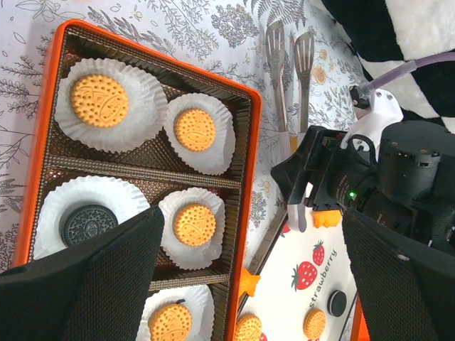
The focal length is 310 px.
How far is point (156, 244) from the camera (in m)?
0.138
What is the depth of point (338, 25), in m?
0.527
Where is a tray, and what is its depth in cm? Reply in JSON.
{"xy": [153, 156], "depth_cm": 31.9}
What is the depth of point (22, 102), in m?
0.249
